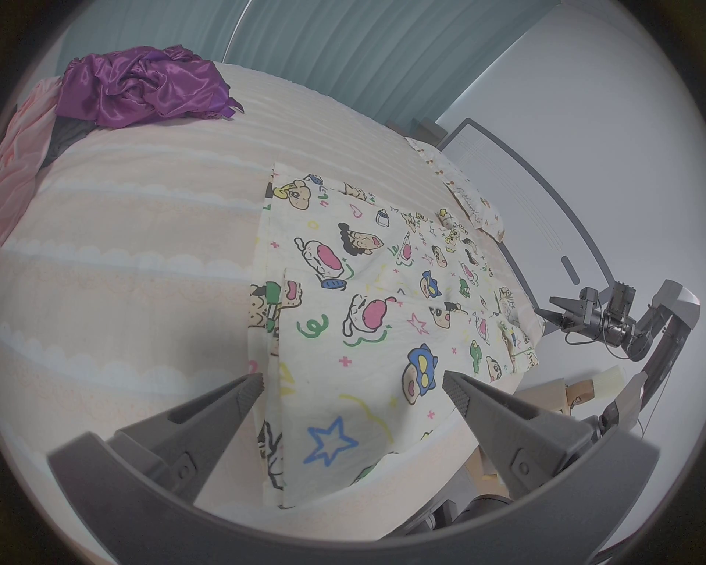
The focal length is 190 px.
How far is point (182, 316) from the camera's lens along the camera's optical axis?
0.302ft

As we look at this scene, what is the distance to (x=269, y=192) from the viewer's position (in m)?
0.180

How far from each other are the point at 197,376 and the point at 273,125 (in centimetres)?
39.9

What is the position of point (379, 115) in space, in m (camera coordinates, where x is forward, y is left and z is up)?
(1.223, -0.227, 1.346)

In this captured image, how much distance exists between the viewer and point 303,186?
0.666ft

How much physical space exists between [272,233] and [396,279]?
136mm

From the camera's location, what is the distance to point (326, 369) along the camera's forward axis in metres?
0.101

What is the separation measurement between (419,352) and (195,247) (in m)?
0.186

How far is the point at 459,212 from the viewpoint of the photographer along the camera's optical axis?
25.86 inches

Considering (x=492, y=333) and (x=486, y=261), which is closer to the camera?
(x=492, y=333)

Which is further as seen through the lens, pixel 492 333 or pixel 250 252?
pixel 492 333

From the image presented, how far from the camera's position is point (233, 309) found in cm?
11.2

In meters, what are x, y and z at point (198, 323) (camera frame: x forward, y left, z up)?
(0.096, 0.094, -0.025)

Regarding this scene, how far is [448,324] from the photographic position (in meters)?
0.196

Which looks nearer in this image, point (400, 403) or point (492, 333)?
point (400, 403)

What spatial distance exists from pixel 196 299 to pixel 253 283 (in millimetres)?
40

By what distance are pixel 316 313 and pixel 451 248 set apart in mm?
360

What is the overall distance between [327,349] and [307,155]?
0.965 feet

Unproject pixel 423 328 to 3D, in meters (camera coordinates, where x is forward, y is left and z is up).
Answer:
(0.171, -0.068, -0.043)

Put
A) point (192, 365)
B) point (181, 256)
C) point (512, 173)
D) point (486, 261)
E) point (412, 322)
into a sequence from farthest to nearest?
point (512, 173) > point (486, 261) > point (412, 322) > point (181, 256) > point (192, 365)

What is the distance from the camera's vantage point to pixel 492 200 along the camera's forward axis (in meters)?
0.943

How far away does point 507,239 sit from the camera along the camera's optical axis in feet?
2.940

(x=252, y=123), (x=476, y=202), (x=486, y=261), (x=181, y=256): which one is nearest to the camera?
(x=181, y=256)
